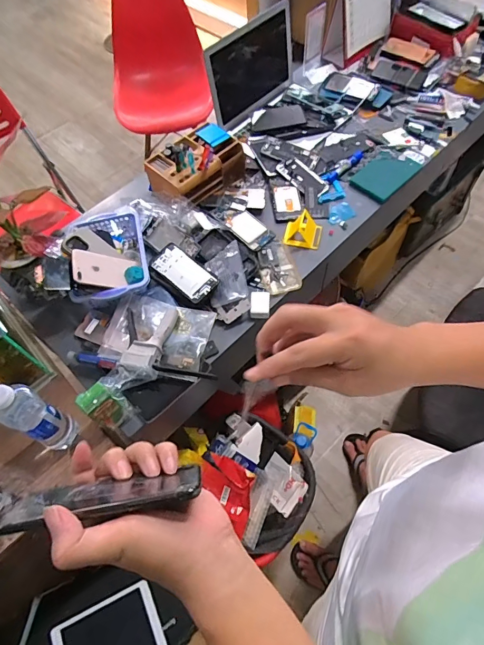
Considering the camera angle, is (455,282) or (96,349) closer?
(96,349)

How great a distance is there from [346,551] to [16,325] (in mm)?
735

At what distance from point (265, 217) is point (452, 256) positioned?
113.1 cm

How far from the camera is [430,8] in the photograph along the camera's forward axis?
4.018ft

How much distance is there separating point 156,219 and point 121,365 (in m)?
0.381

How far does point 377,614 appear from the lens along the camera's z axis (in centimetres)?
31.6

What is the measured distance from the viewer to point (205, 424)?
4.311ft

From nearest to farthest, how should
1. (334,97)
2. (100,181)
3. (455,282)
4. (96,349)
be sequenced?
(96,349)
(334,97)
(455,282)
(100,181)

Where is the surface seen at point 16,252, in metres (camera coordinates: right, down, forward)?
(-0.463, -0.143, 0.820)

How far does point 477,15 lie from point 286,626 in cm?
162.7

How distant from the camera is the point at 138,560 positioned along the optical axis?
28.0 cm

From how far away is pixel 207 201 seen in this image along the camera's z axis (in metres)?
0.975

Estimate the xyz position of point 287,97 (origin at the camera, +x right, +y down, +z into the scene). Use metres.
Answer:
(0.133, -0.657, 1.165)

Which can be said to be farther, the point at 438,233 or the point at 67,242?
the point at 438,233

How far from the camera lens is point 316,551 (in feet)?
3.985

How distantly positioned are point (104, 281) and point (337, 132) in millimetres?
763

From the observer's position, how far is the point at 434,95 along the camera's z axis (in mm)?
1130

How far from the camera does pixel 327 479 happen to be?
4.358ft

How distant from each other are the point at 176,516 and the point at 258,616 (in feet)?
0.304

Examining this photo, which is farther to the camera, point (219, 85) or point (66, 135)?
point (66, 135)

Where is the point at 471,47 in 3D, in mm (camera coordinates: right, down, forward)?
(698, -838, 1215)

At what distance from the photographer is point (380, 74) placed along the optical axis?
1233 millimetres

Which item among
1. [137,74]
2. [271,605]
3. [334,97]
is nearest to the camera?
[271,605]
